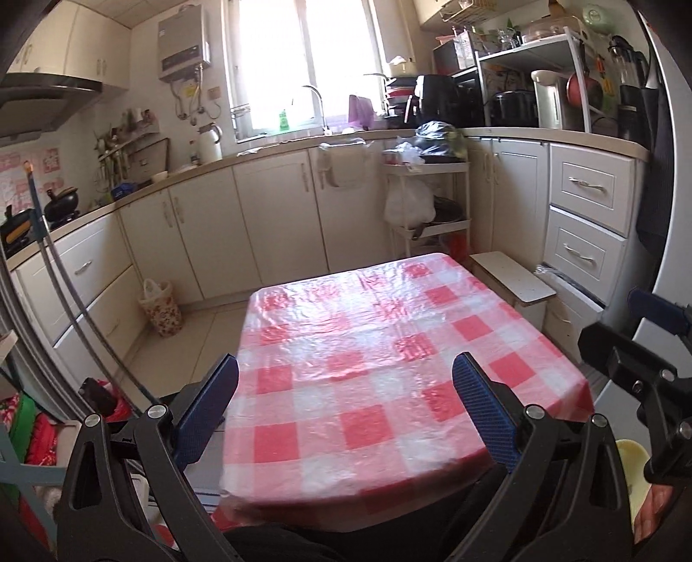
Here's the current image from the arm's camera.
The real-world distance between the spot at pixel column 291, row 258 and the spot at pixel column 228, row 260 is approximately 13.4 in.
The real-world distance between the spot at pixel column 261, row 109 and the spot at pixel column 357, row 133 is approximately 34.6 in.
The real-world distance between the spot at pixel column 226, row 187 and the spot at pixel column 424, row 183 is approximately 36.5 in.
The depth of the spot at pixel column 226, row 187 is 45.2 in.
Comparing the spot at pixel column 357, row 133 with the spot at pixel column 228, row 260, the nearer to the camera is the spot at pixel column 357, row 133.
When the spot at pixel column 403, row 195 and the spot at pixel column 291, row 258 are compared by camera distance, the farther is the spot at pixel column 291, row 258.
